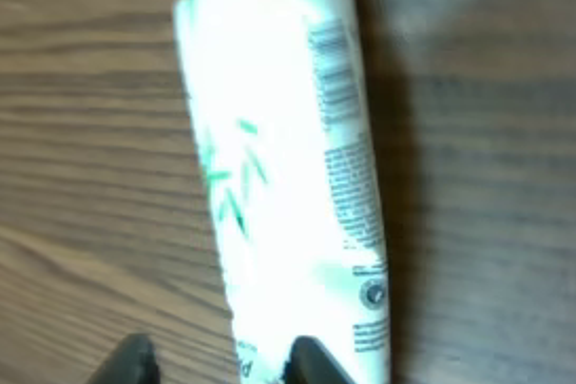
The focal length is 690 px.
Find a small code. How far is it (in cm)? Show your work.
Location: (330, 43)
Edges: (326, 24), (342, 121)
Apparent size = √((342 - 326)² + (121 - 24)²) = 98 px
True size ≈ 2.6 cm
Distance = focal length × true size / apparent size = 690 × 2.6 / 98 = 18.3 cm
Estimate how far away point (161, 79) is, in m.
0.246
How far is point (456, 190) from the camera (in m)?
0.212
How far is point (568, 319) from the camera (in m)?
0.207
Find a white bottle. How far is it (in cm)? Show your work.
Location: (269, 32)
Edges: (210, 202), (374, 174)
Apparent size = √((374 - 210)² + (202 - 174)²) = 166 px
True size ≈ 4.6 cm
Distance = focal length × true size / apparent size = 690 × 4.6 / 166 = 19.1 cm
